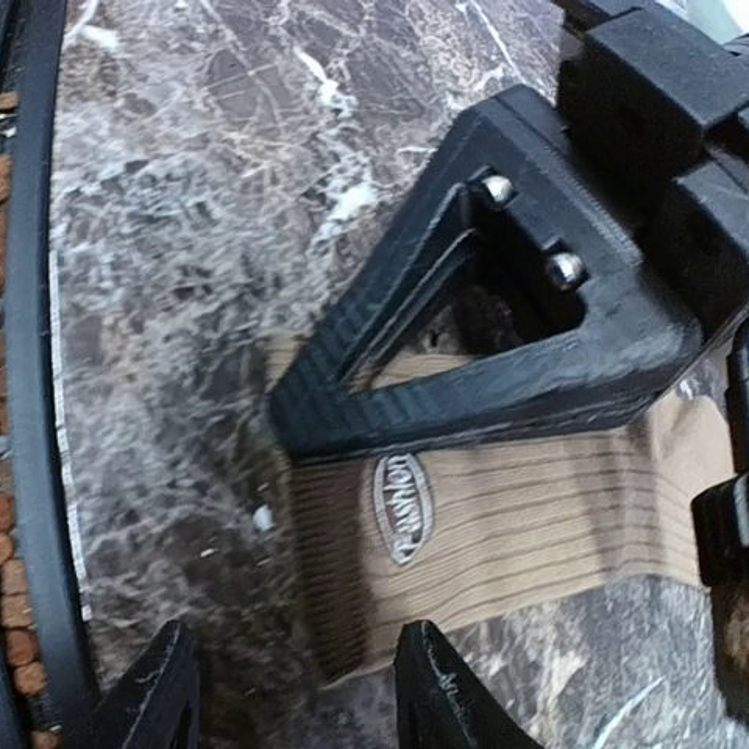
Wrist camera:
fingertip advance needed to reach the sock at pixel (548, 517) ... 4.8 cm
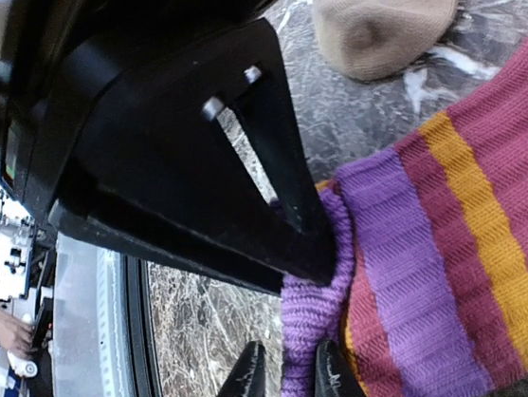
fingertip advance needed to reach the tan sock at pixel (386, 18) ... 5.7 cm
